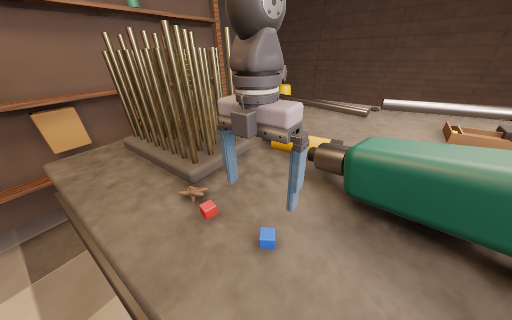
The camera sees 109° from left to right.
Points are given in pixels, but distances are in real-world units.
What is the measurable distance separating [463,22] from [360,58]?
141.4 centimetres

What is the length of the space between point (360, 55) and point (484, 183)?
4.46 m

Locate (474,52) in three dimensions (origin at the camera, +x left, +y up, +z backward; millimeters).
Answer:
(-3444, 1695, -2910)

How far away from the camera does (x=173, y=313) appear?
29.3 cm

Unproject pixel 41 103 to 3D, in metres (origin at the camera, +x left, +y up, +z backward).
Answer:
(1.308, 0.345, -1.126)

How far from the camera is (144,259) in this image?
1.220 ft

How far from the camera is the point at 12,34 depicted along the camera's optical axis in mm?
1052

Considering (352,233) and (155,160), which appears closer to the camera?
(352,233)

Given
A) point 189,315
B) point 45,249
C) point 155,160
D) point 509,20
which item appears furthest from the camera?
point 509,20

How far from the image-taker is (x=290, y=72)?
4.74m

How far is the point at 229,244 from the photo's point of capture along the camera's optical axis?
1.300 feet

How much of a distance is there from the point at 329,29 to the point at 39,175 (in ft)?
16.14

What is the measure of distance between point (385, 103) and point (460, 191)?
3.612ft

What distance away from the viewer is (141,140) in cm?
76.4

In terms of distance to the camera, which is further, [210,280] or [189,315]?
[210,280]

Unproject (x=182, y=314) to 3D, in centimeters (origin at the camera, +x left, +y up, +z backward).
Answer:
(11.6, -24.4, -29.2)

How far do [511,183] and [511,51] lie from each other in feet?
14.70

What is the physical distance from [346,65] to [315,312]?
4.71 m

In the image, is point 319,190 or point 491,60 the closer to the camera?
point 319,190

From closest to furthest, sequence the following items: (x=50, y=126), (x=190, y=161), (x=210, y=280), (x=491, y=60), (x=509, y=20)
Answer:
(x=210, y=280), (x=190, y=161), (x=50, y=126), (x=509, y=20), (x=491, y=60)

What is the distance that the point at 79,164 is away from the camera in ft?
2.31

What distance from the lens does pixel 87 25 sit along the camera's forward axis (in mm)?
1280

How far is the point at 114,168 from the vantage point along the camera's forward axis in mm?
674
